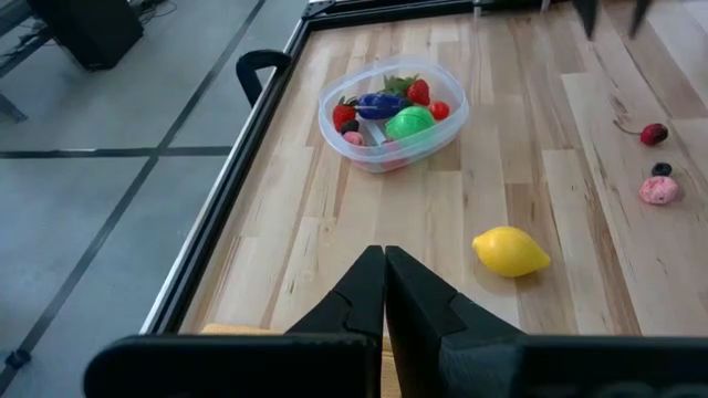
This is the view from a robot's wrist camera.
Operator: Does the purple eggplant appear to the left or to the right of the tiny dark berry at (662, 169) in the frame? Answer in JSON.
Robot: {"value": "left"}
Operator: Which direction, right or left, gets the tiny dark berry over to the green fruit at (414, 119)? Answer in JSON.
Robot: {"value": "left"}
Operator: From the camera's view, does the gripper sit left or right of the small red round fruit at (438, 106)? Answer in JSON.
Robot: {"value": "left"}
